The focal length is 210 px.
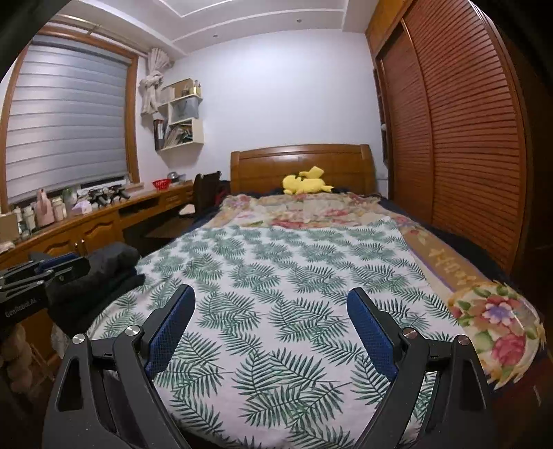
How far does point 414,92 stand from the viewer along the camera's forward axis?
908 mm

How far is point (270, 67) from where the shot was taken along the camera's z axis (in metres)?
1.84

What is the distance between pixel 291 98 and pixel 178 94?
130.2 cm

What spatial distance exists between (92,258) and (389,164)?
6.689 ft

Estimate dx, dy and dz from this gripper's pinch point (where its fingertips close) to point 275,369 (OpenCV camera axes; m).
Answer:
(0.009, 0.216, 0.195)

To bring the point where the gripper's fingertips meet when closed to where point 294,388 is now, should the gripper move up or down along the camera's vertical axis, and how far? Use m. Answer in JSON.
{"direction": "down", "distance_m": 0.222}

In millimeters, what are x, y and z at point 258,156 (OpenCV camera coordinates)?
(-128, -754, 2108)

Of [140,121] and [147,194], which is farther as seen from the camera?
[140,121]

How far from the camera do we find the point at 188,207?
1.95m

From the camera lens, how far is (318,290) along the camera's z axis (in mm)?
581

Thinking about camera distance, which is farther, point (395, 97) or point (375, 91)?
point (375, 91)

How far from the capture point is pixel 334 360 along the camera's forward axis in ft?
1.07

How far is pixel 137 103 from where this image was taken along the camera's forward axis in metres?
1.63

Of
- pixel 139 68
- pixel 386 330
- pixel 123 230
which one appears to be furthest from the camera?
pixel 139 68

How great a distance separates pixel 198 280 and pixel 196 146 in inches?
79.70

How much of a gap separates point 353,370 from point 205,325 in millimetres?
356

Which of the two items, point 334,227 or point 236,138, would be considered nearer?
point 334,227

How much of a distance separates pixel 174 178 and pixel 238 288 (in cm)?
204.4

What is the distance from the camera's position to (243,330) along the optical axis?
451 millimetres

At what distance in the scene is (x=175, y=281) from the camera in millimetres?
656

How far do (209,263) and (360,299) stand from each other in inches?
29.88

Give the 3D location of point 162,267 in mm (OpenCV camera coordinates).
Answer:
(-444, 157, 791)

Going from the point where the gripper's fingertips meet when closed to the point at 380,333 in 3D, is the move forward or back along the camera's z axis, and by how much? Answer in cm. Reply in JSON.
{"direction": "back", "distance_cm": 5.4}

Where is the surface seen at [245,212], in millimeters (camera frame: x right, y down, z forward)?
(-195, -132, 1642)

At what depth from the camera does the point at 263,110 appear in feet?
6.58

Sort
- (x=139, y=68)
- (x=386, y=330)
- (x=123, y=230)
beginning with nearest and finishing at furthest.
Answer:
1. (x=386, y=330)
2. (x=123, y=230)
3. (x=139, y=68)

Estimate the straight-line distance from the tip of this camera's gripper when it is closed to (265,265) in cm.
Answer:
65.2
